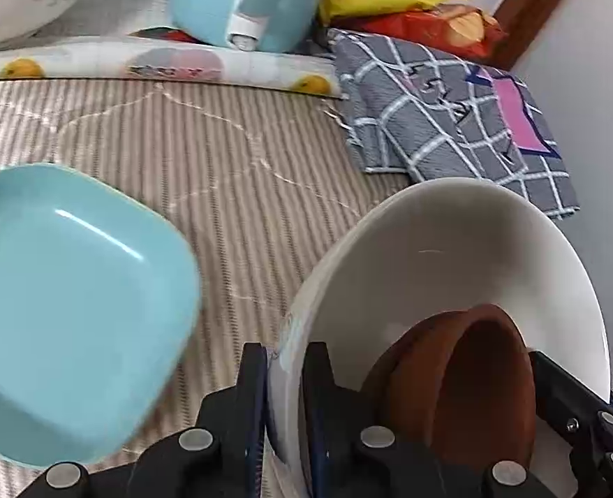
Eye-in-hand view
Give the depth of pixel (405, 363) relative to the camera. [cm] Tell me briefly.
The camera is separated from pixel (405, 363) by 10.2 cm.
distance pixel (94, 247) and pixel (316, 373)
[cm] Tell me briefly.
The actual distance between pixel (94, 247) and pixel (316, 373) is close to 16.6 cm.
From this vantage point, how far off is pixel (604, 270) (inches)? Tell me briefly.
Looking through the camera, pixel (604, 270) is about 19.2 in away.
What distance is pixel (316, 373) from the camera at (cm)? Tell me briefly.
Pixel (316, 373) sits 9.6 cm from the camera.
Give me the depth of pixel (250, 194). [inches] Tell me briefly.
The z-distance from the camera to pixel (250, 194) is 11.5 in.
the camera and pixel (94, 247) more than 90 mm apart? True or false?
True
